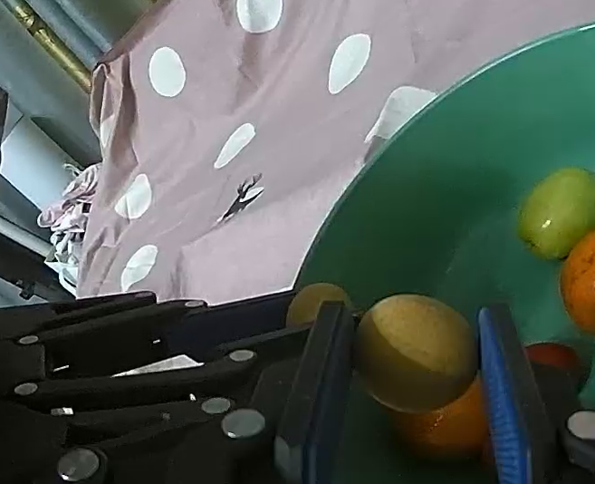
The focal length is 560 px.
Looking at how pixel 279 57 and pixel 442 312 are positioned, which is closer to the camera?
pixel 442 312

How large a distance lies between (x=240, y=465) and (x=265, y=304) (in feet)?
0.384

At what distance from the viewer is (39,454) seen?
4.00 inches

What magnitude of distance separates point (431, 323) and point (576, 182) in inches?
5.44

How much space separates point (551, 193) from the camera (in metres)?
0.220

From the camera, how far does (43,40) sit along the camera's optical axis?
3.997 ft

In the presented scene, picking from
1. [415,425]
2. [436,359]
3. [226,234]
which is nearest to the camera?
[436,359]

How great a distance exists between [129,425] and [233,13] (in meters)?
0.625

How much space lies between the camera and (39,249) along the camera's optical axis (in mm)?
1555

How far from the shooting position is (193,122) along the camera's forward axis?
0.763 m

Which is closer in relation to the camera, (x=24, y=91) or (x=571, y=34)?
(x=571, y=34)

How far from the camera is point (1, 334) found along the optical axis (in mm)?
160

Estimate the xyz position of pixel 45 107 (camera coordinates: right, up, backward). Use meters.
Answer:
(-0.708, 0.339, -1.391)

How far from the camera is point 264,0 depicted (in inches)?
24.67

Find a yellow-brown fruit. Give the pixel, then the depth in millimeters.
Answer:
(417, 353), 115 millimeters

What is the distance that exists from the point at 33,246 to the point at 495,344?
5.486 ft

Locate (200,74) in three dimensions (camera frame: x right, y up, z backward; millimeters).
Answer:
(-137, 220, -724)

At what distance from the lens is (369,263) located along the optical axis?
25.8cm
